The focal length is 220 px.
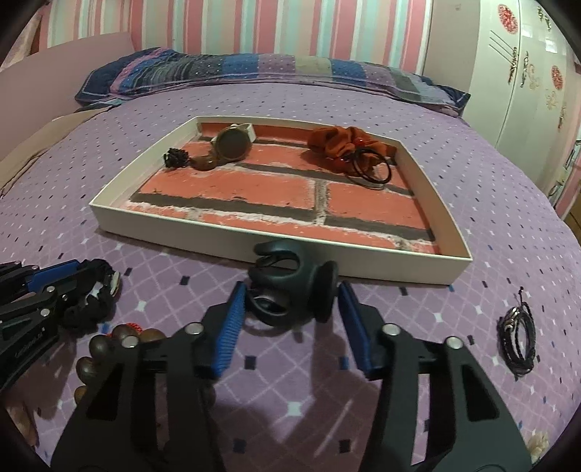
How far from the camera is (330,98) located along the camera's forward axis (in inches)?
25.25

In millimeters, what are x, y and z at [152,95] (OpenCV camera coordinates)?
(-621, -615, 738)

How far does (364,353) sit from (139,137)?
49.4 centimetres

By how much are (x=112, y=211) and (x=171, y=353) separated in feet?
0.480

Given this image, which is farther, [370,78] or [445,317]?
[370,78]

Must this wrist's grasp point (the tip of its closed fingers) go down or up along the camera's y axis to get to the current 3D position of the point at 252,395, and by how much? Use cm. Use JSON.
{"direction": "down", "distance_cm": 4.9}

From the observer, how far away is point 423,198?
0.729 ft

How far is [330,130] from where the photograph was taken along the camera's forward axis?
242mm

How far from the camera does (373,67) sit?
84.3 cm

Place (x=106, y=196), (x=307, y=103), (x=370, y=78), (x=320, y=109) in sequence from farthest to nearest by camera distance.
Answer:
1. (x=370, y=78)
2. (x=307, y=103)
3. (x=320, y=109)
4. (x=106, y=196)

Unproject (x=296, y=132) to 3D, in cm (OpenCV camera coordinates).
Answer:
(1.0, -15.0, 31.8)

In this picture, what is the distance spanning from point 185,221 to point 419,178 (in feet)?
0.833

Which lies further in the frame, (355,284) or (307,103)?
(307,103)

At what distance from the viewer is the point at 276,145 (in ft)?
1.012

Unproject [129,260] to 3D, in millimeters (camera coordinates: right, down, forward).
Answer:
(-130, 24, 148)

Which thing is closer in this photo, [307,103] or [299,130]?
[299,130]

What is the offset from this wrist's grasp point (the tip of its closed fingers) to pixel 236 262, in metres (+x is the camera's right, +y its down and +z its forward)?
(-0.039, -0.014, 0.029)

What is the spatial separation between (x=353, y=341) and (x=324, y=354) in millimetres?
40

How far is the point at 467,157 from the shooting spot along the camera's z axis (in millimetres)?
404

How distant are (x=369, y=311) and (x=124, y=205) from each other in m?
0.244

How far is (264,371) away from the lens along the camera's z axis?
0.340 feet

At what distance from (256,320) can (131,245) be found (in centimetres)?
12.9

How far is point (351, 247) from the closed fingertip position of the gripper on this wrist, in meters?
0.045

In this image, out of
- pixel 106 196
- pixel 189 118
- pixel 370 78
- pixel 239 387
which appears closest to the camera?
pixel 239 387

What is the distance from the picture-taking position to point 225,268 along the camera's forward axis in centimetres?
15.3

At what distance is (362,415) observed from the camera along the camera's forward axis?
8.5 cm

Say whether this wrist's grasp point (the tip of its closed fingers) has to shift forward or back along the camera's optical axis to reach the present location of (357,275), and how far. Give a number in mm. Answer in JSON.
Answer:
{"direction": "forward", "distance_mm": 22}
